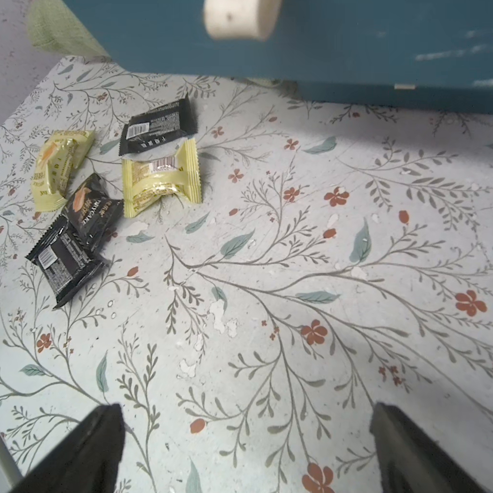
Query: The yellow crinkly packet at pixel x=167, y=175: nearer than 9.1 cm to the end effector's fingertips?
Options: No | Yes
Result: No
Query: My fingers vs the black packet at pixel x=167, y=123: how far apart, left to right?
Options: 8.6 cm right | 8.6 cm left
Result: 8.6 cm left
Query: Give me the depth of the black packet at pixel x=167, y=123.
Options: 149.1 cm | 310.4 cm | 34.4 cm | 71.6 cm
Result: 34.4 cm
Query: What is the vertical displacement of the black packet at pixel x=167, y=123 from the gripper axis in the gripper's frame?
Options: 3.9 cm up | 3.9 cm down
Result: 3.9 cm up
